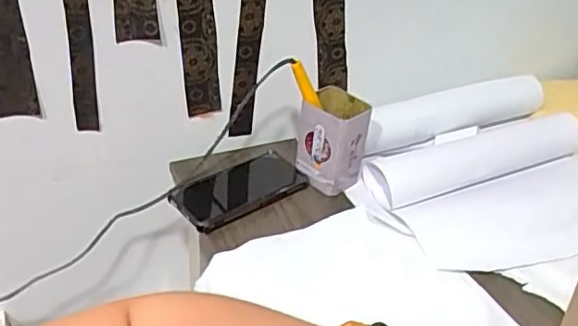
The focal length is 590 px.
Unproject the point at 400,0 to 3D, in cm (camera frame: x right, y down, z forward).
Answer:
(16.1, -23.5, 85.4)

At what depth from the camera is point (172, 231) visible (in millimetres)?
894

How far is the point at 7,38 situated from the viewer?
644mm

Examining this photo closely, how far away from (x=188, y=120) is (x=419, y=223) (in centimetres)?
33.4

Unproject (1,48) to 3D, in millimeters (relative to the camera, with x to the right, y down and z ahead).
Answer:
(-321, -128, 660)

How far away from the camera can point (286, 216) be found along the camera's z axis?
0.745m

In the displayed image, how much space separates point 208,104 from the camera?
0.793m

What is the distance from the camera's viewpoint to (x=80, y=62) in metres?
0.728

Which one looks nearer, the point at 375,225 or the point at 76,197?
the point at 375,225

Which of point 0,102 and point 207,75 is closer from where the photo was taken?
point 0,102

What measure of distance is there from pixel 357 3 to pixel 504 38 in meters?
0.320

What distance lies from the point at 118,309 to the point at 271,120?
52.3 cm

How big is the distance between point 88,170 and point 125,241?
14.6 cm

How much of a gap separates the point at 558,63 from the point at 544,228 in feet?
1.243

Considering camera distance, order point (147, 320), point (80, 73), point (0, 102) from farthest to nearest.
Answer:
point (80, 73)
point (0, 102)
point (147, 320)

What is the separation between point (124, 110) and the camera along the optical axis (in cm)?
76.2

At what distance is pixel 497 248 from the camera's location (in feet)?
2.498

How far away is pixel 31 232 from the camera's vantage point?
777mm

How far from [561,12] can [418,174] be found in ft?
1.460

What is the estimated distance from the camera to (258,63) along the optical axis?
789mm

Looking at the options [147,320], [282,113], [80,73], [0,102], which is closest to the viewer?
[147,320]

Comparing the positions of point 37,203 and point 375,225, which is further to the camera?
point 37,203

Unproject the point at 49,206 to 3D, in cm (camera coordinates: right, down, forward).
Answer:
(-31.4, 5.7, 77.6)
